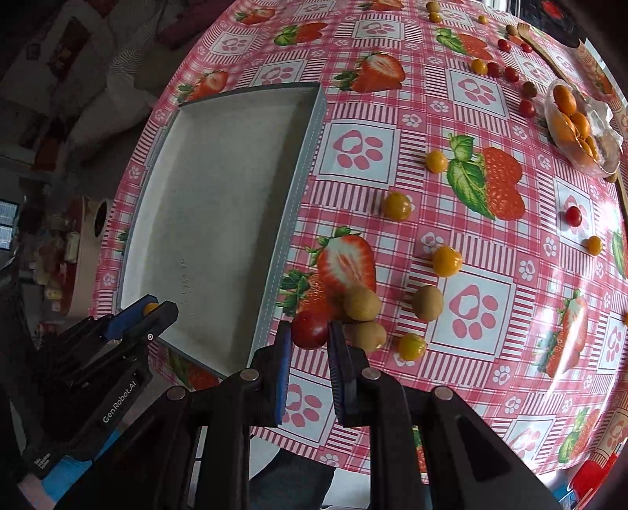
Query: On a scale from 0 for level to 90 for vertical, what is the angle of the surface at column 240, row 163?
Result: 1°
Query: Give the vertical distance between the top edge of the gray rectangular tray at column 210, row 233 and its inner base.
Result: 2.9 centimetres
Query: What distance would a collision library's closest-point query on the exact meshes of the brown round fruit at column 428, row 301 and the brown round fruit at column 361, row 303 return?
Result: 2.3 centimetres
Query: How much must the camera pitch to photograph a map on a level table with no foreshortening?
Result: 18°
